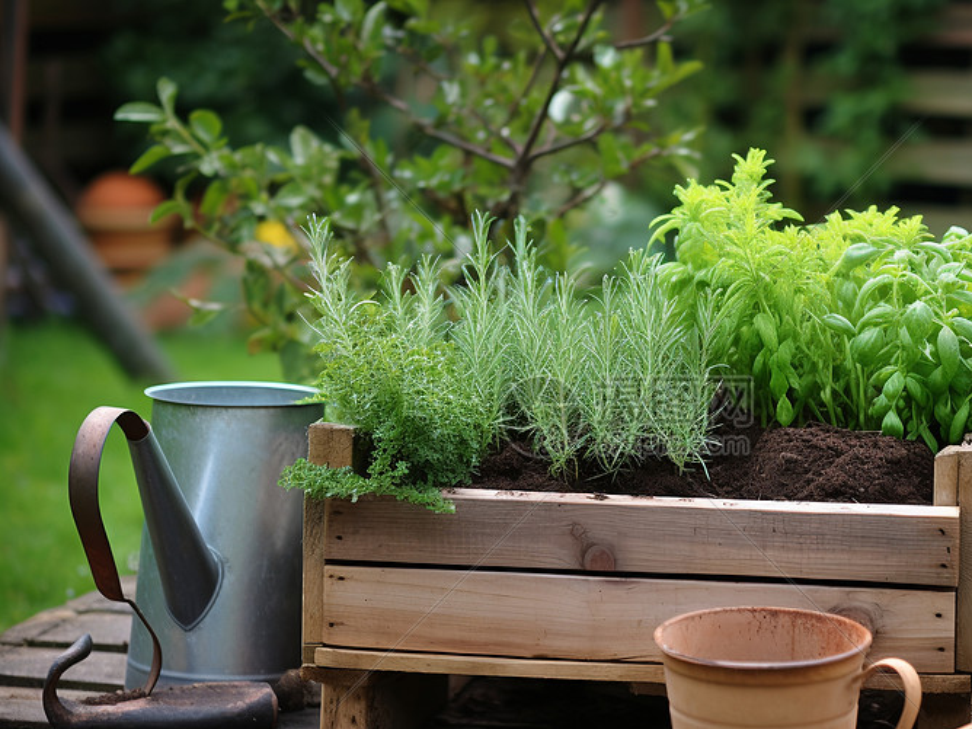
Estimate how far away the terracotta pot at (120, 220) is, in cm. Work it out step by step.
Opposite edges: (103, 174), (153, 266)
Real span ≈ 21.0 cm
Span in the image = sqrt((153 - 103)^2 + (266 - 174)^2) = 105 px
Focal length ≈ 3050 px
Depth = focal length * real span / span in the image = 3050 * 21.0 / 105 = 610.0 cm
